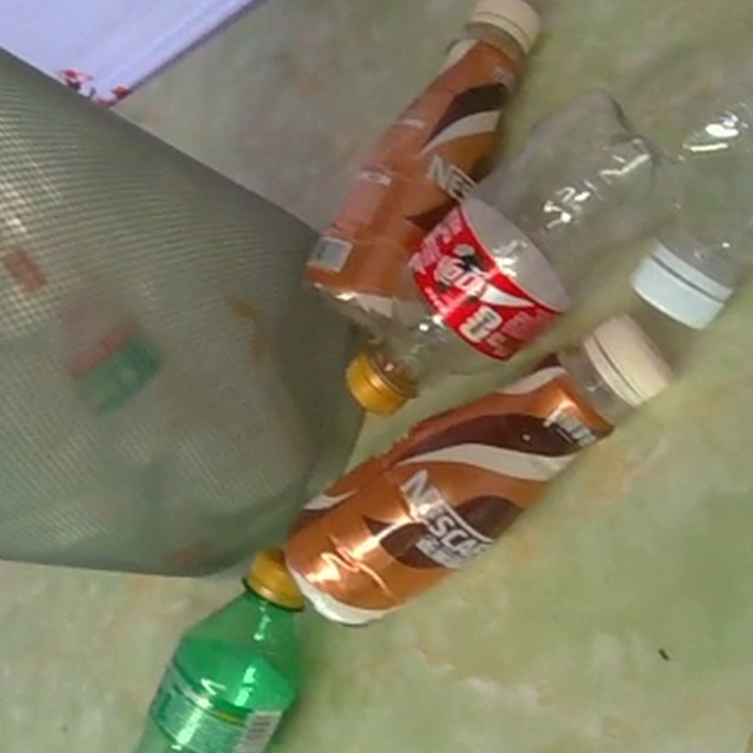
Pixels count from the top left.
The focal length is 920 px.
Input: Which half of the photo, right or left, would you crop off to keep the white cap seen at x=683, y=287?
Output: left
Input: After a horizontal flip of the picture, which one should I tell a viewer is the rightmost, the white cap seen at x=683, y=287 or the pale cap seen at x=505, y=22?
Output: the pale cap
Input: From which side should air be blown at the pale cap seen at x=505, y=22 to move it away from the photo's middle, left or right?
Output: left
